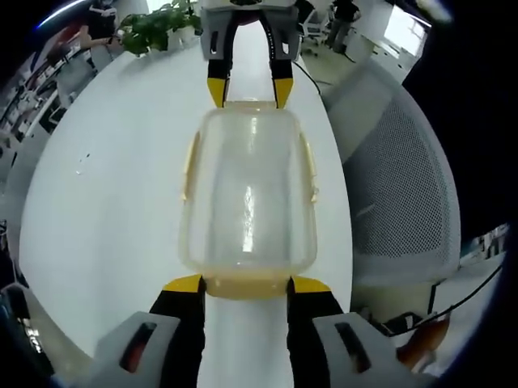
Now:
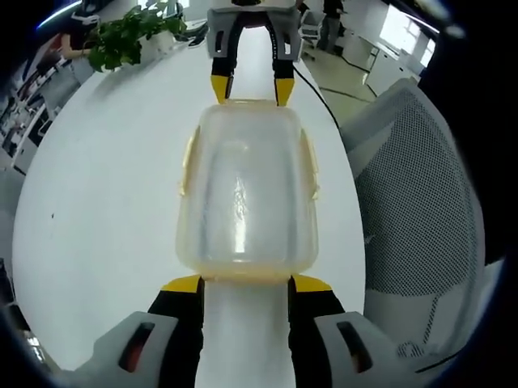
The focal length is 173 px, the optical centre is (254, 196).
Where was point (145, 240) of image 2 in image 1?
[181, 149]
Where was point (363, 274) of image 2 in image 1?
[339, 178]
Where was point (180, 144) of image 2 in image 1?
[208, 99]
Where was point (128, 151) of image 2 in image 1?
[167, 104]
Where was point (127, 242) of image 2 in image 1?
[165, 153]
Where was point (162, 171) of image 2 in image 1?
[196, 113]
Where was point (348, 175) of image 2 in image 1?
[324, 119]
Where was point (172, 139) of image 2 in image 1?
[203, 96]
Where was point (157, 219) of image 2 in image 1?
[192, 137]
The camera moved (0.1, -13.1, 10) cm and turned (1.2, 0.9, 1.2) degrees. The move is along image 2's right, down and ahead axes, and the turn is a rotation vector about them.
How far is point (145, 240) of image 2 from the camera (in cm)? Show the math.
Match in image 1: (181, 149)
Lens distortion: too large to triangulate
Depth ≈ 18.2 cm
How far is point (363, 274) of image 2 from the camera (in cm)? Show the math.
Match in image 1: (339, 178)
Lens distortion: too large to triangulate
Depth ≈ 17.6 cm
